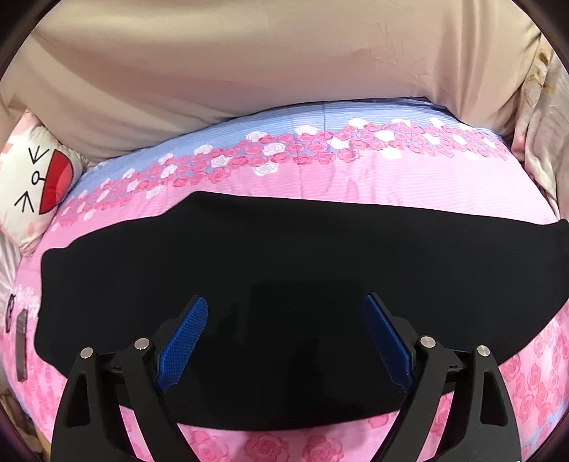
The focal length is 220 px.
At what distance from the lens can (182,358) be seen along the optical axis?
0.078 metres

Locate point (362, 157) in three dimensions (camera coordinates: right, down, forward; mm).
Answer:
(107, -109, 264)

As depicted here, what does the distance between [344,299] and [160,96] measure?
45.0cm

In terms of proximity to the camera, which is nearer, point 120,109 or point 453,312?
point 453,312

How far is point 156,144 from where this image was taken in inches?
16.34

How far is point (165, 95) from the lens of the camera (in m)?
0.306

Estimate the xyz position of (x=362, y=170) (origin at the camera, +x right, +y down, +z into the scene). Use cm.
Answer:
(10.0, -8.4, 25.0)

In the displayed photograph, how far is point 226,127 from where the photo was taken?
38.7cm

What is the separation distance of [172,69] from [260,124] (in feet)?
0.666

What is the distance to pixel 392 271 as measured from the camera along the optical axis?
166 mm

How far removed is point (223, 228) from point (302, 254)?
0.276ft

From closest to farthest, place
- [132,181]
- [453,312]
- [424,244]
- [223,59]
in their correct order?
1. [453,312]
2. [424,244]
3. [223,59]
4. [132,181]

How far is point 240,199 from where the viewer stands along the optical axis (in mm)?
229

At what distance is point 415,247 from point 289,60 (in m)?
0.338

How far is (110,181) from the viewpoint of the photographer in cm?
38.2

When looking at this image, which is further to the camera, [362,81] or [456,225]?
[362,81]

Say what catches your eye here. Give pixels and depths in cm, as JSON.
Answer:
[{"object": "pants", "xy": [285, 270], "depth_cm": 18.3}, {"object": "pink quilt", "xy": [320, 181], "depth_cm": 25.4}]

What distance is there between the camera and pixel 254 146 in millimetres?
326
